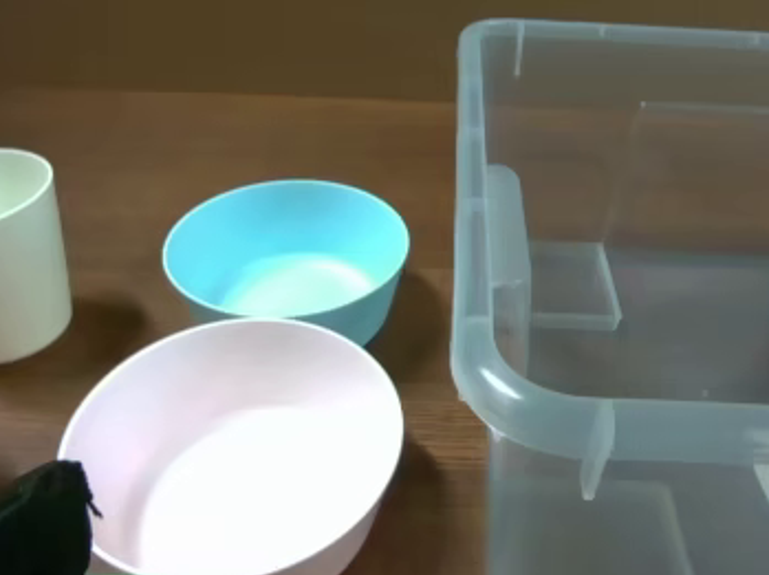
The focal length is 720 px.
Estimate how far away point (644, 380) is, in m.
0.344
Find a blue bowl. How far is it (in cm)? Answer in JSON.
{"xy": [287, 252], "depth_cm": 42.1}
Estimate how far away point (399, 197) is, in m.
0.484
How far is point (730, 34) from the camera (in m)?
0.364
